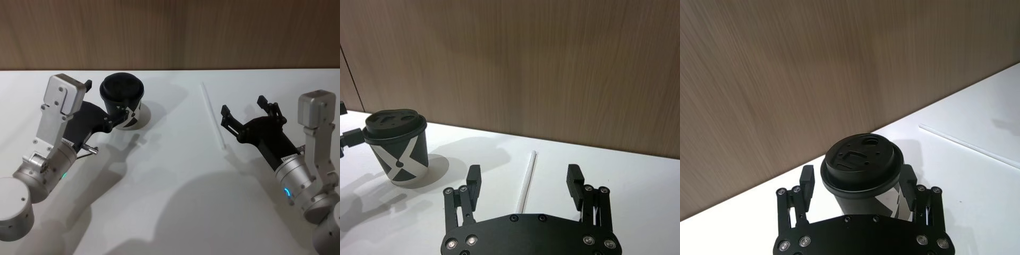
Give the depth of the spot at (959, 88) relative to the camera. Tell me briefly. 20.7 inches, roughly.
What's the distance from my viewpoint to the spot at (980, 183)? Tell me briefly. About 11.0 inches.
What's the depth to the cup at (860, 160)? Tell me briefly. 8.2 inches from the camera.
